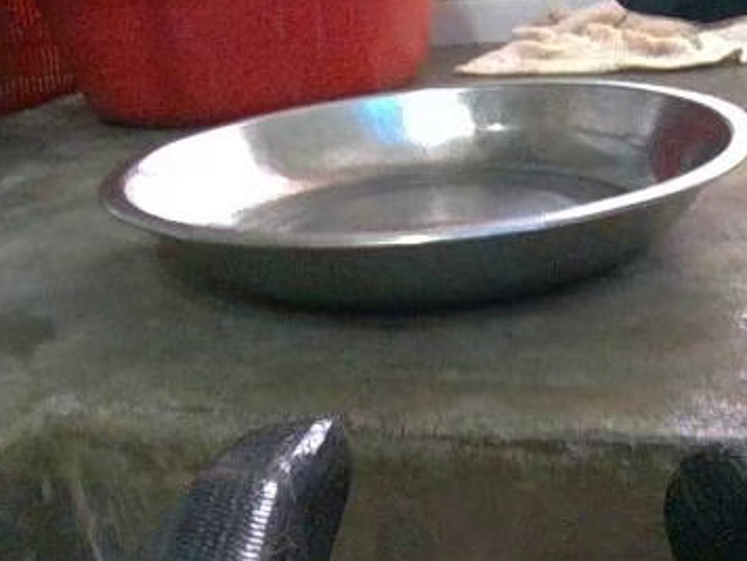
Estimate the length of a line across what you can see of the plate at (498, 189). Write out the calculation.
Physical size ≈ 14.1 cm
Endpoints: (133, 224), (733, 168)
Size in the image = sqrt((733 - 133)^2 + (224 - 168)^2) = 603 px
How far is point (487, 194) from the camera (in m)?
0.292
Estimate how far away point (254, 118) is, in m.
0.309
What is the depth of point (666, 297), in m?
0.212
